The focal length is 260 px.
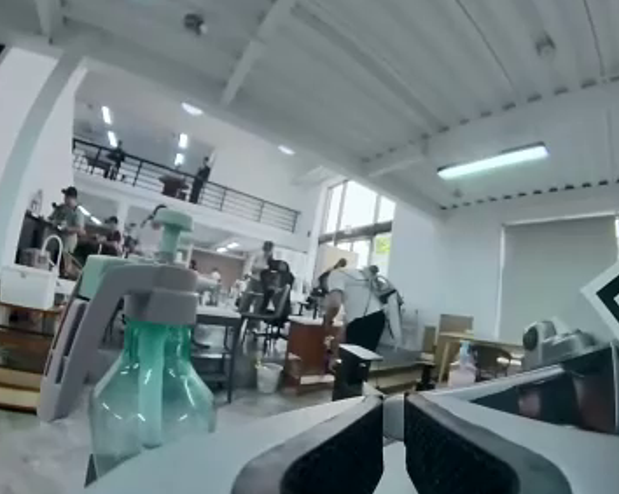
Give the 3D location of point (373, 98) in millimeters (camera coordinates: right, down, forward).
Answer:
(548, -1443, 2328)

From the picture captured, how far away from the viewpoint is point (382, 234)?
17.328 feet

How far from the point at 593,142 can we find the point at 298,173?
560.1cm

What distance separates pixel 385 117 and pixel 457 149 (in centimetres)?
84.9

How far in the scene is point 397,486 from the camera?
11.62 inches

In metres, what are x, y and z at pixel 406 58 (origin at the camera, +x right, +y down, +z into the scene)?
(0.678, -1.523, 1.766)

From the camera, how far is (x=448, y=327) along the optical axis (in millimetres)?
3886

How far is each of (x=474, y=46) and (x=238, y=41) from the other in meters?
1.864

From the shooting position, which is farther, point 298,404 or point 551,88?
point 298,404

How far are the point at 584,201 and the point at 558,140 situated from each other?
1394mm

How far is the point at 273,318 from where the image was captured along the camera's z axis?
317.1cm

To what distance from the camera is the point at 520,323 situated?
9.925 ft

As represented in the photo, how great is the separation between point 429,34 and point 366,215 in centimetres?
421.5

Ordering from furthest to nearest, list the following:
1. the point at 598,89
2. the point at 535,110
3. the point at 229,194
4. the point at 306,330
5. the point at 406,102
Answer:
1. the point at 229,194
2. the point at 306,330
3. the point at 406,102
4. the point at 535,110
5. the point at 598,89

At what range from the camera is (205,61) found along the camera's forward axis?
2284 mm

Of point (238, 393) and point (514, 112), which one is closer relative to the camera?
point (514, 112)

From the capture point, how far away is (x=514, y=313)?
3.125 m

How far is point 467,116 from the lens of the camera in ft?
6.979

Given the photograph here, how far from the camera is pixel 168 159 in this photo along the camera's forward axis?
7.046m

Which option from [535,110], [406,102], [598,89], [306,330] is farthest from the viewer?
[306,330]

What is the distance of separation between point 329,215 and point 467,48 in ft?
15.948

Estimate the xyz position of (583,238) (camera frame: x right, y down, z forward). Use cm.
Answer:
(372.8, -19.4, 242.4)
